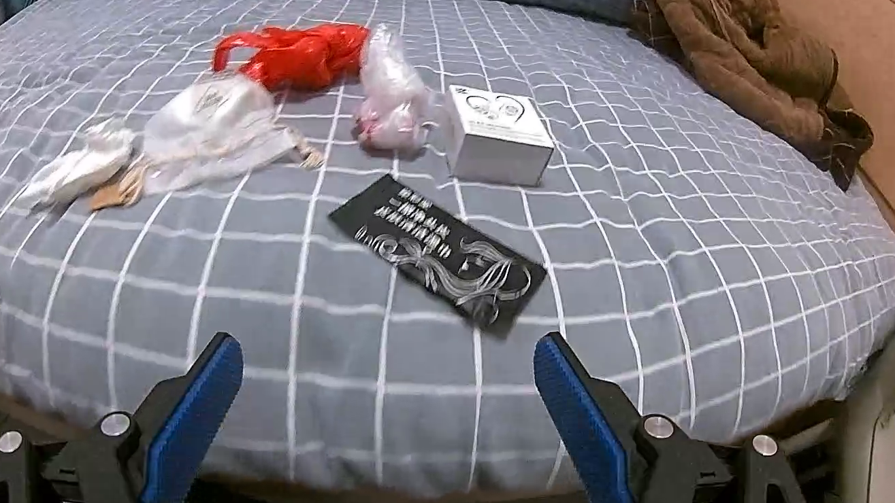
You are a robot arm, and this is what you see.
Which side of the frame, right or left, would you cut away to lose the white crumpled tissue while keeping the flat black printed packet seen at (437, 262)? Left.
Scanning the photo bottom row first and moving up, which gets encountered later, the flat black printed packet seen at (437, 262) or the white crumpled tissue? The white crumpled tissue.
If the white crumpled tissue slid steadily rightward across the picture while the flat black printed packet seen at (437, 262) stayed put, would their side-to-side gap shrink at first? Yes.
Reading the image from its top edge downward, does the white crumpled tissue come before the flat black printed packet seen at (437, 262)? Yes.
